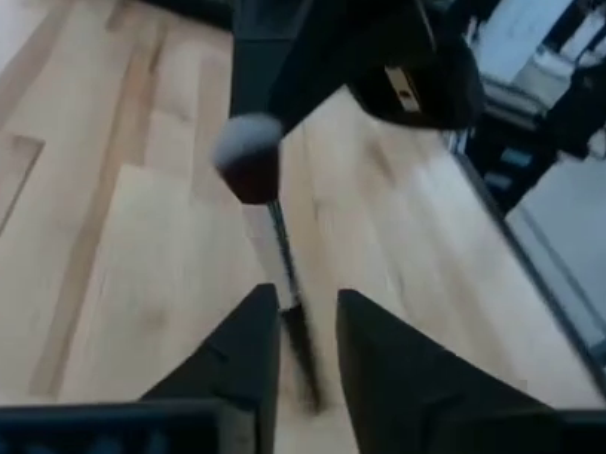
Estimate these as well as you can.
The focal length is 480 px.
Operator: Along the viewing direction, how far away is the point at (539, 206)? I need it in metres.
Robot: 2.806
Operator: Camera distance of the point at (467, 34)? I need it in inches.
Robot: 21.4
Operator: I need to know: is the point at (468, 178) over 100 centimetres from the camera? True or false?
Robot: false
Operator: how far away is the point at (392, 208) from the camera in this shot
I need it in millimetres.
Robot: 382
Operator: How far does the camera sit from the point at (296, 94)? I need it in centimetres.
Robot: 15.7
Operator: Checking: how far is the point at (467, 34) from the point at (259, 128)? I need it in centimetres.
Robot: 47.6
